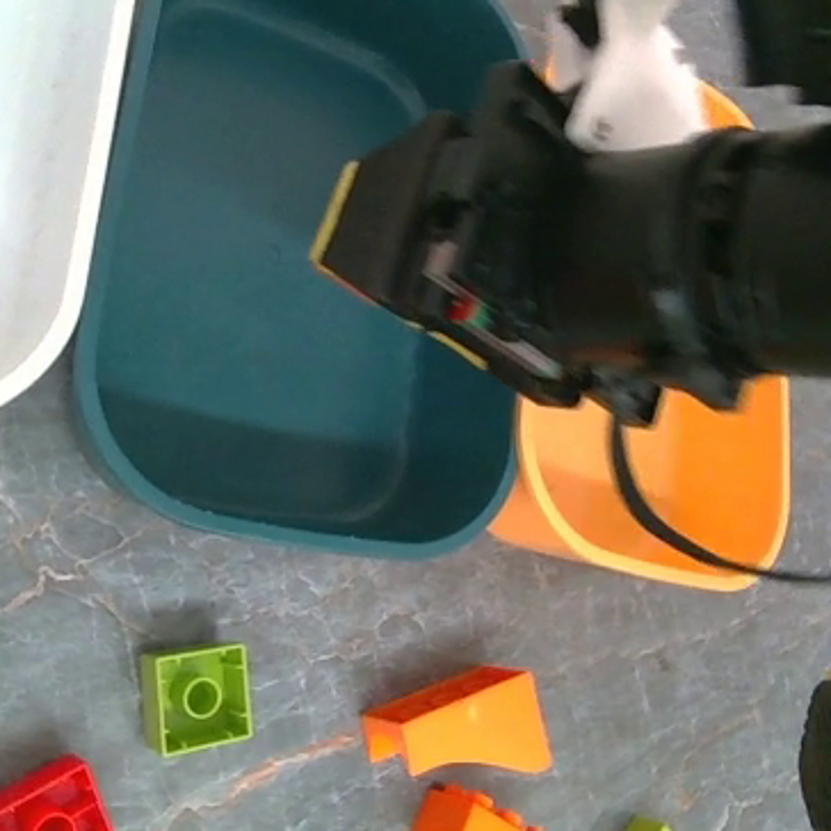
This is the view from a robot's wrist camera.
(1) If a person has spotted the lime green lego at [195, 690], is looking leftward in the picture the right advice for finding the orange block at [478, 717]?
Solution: No.
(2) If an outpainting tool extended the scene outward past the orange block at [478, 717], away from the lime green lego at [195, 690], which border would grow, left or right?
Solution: Right.
